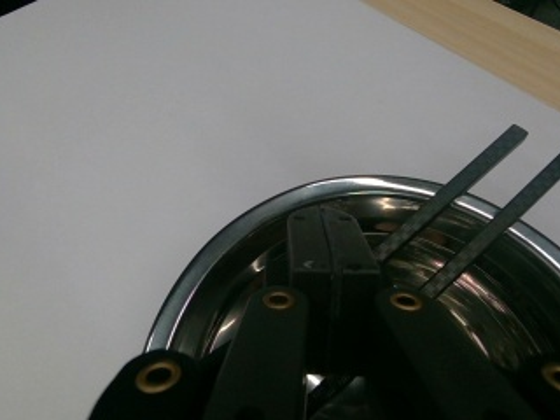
Q: distance camera the spot at pixel (79, 44)
A rough figure will do.
A: approximately 0.28 m
Q: distance camera the spot at pixel (167, 177)
A rough figure will do.
A: approximately 0.21 m
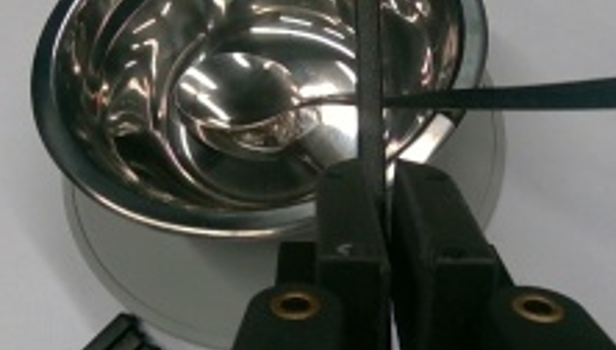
Q: distance camera the spoon at (245, 106)
A rough figure will do.
A: approximately 0.22 m
Q: distance camera the spot at pixel (92, 245)
A rough figure will do.
A: approximately 0.21 m
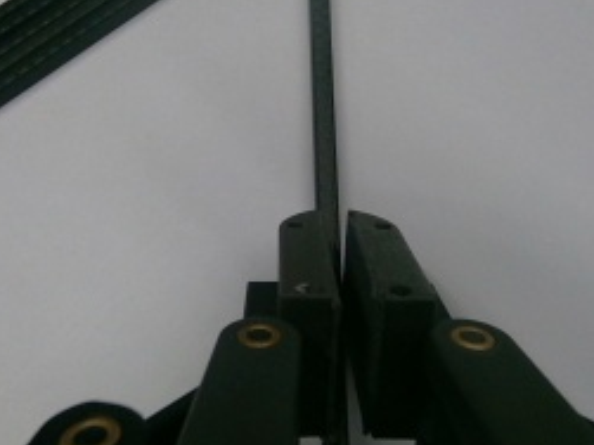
Q: distance camera the thin black stick at (323, 86)
A rough figure will do.
A: approximately 0.14 m
Q: distance camera the spot at pixel (500, 356)
A rough figure will do.
A: approximately 0.07 m
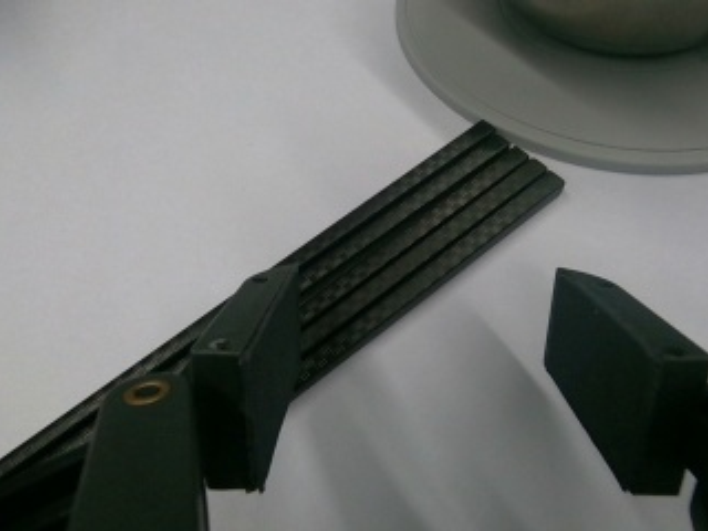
Q: distance camera the spot at pixel (631, 308)
A rough figure will do.
A: approximately 0.07 m
Q: distance camera the spot at pixel (450, 359)
A rough figure will do.
A: approximately 0.12 m
